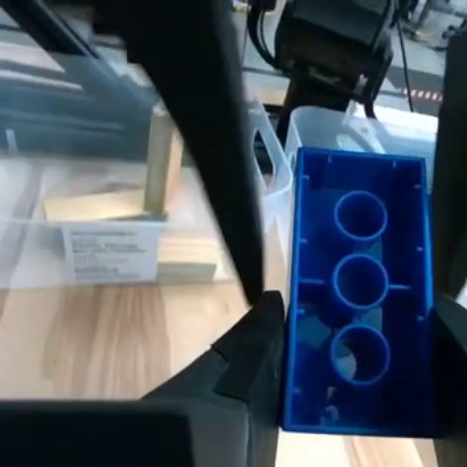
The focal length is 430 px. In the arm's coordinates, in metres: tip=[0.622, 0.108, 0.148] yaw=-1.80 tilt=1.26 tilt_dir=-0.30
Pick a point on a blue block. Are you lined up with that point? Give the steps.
Blue block: at (359, 304)
Where the gripper would land if lowered straight down: (334, 312)
Offset right in the image ≈ 0.003 m
Offset up in the image ≈ -0.004 m
Image right, in the arm's axes = (cos(yaw), sin(yaw)) = (cos(-1.80), sin(-1.80)) = (-0.227, -0.974)
Image up, in the arm's axes = (-sin(yaw), cos(yaw)) = (0.974, -0.227)
Move = offset right * image right + offset up * image up = 0.003 * (-0.227, -0.974) + (-0.004) * (0.974, -0.227) = (-0.005, -0.002) m
Target = tip + move = (0.622, 0.108) + (-0.005, -0.002) = (0.617, 0.106) m
Distance to move = sqrt((-0.005)^2 + (-0.002)^2) = 0.005 m
Lined up (within 0.02 m)? 0.005 < 0.02, so yes
